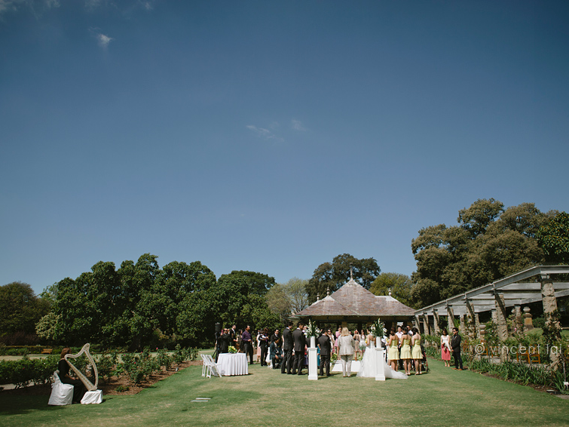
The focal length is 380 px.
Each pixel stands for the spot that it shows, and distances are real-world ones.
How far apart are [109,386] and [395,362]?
29.2 ft

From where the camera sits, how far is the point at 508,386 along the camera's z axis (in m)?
9.39

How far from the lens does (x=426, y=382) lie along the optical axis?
10.5 meters

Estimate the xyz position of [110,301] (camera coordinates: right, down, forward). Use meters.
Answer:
(-14.49, 7.34, 31.67)

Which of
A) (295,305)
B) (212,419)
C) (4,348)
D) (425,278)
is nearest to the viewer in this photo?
(212,419)

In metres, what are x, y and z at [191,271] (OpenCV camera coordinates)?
(-8.56, 5.43, 35.00)

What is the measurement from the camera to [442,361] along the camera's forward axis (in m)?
18.0

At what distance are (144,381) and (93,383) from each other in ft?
5.21

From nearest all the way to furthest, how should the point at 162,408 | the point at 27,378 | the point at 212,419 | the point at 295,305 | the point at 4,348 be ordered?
the point at 212,419, the point at 162,408, the point at 27,378, the point at 4,348, the point at 295,305

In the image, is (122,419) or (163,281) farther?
(163,281)

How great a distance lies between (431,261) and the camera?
37.1 meters

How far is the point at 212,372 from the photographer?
43.4 ft

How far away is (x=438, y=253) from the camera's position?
37052mm

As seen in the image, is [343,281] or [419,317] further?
[343,281]

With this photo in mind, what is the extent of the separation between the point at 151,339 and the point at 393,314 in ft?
69.2

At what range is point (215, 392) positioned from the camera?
31.1 ft

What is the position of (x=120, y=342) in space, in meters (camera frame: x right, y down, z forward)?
(-13.36, 10.55, 30.94)

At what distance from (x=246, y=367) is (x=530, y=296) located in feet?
44.0

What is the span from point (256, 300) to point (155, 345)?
32.1 feet

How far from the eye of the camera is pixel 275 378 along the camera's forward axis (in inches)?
479

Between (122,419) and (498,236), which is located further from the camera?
(498,236)

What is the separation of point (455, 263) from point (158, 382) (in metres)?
31.6

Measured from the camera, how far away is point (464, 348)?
16.3 m
